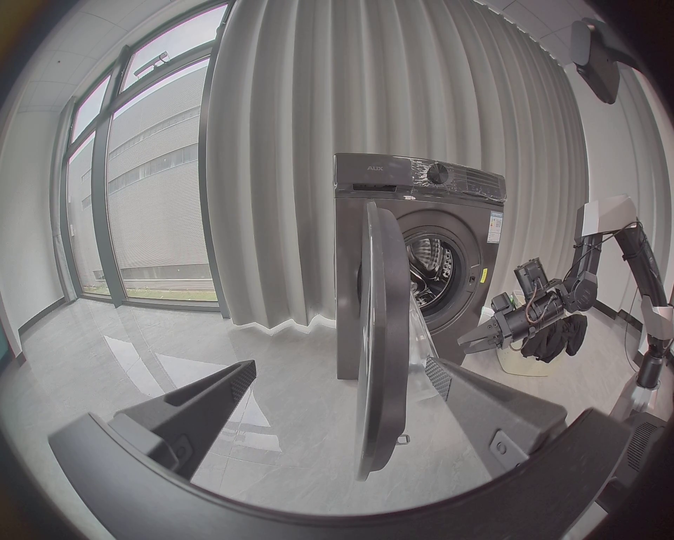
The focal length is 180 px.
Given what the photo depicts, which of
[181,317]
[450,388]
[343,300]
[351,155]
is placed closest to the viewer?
[450,388]

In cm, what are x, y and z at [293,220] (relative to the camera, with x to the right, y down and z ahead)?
(-20.9, -24.5, 87.5)

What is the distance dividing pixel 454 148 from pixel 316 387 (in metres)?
1.370

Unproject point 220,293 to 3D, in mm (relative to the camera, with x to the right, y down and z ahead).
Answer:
(-763, 156, 1084)

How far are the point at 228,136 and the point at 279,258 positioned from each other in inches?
28.67

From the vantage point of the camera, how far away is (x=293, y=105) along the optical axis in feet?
2.220

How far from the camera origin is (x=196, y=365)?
73.6 cm

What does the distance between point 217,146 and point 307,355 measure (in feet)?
3.899

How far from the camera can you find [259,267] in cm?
92.8

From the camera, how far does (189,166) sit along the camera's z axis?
924 mm

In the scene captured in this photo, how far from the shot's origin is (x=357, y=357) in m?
0.660

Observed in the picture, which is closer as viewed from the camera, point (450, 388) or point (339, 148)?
point (450, 388)

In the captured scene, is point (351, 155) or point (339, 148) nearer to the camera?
point (351, 155)

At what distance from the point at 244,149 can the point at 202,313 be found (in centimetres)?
120.0

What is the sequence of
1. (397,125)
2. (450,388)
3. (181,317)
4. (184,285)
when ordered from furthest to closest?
(184,285)
(181,317)
(397,125)
(450,388)

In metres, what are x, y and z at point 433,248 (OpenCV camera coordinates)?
(0.335, -0.075, 0.582)

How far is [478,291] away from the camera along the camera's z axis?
1.891 ft

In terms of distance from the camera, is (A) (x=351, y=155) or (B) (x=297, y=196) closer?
(A) (x=351, y=155)

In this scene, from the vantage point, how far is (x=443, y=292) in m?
0.651

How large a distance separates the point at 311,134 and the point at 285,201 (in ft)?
1.201

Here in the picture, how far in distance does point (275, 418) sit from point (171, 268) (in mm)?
1441

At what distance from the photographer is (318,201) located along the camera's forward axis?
899 mm

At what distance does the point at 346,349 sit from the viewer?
649 mm
